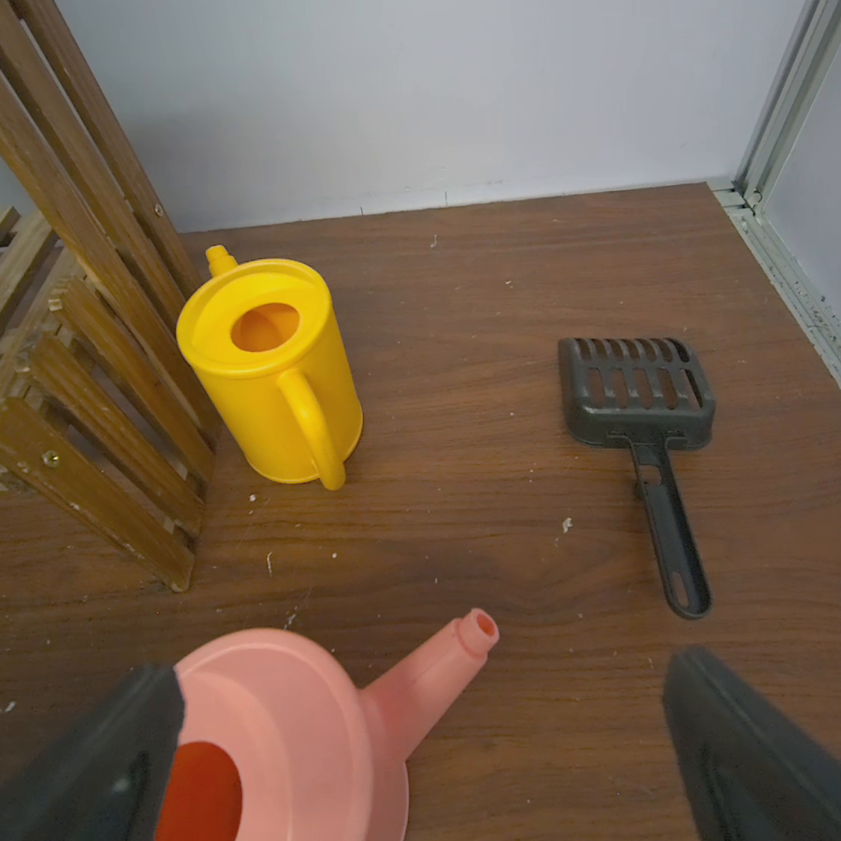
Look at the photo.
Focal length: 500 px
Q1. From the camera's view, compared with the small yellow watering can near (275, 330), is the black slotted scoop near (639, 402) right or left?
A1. right

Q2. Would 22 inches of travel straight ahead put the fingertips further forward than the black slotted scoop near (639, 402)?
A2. yes

